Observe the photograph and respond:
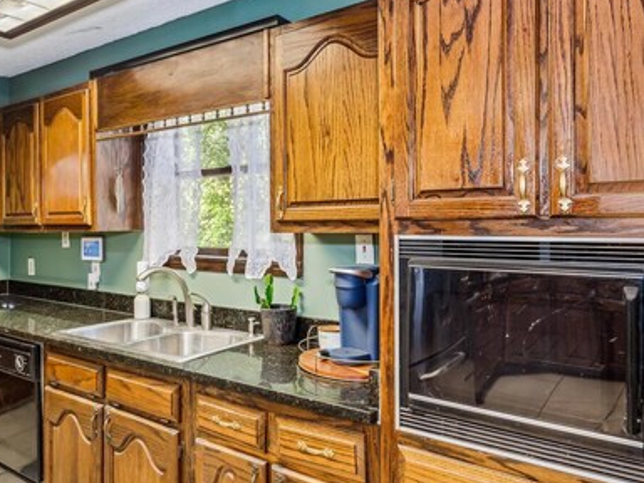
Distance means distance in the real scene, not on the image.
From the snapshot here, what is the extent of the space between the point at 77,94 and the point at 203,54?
903 mm

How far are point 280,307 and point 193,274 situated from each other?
0.62 meters

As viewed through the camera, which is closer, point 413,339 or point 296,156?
point 413,339

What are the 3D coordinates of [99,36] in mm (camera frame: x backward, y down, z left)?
(-2873, -1168, 1261)

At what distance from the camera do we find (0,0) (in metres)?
2.14

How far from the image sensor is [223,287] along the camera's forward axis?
2625mm

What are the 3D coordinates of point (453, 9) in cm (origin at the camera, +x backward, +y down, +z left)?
(-142, -59, -33)

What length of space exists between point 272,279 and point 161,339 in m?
0.66

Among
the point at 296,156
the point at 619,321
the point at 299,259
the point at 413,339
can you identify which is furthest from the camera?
the point at 299,259

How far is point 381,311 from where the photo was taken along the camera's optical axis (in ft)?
5.02

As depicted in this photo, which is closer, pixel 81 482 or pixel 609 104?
pixel 609 104

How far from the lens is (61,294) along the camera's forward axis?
130 inches

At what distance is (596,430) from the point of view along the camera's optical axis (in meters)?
1.27

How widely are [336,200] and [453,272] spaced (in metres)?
0.57

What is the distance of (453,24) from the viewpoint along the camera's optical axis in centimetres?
142

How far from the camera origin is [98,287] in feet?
10.2

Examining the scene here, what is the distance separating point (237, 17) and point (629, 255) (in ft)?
6.38

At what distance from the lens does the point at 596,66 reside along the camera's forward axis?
1.27 meters

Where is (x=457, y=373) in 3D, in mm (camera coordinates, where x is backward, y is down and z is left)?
(-1425, 331, -330)

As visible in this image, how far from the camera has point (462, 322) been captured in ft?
4.68

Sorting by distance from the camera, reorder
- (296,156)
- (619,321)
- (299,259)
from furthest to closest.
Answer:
1. (299,259)
2. (296,156)
3. (619,321)

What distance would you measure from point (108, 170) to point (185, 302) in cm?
81

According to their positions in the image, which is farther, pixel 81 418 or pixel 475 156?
pixel 81 418
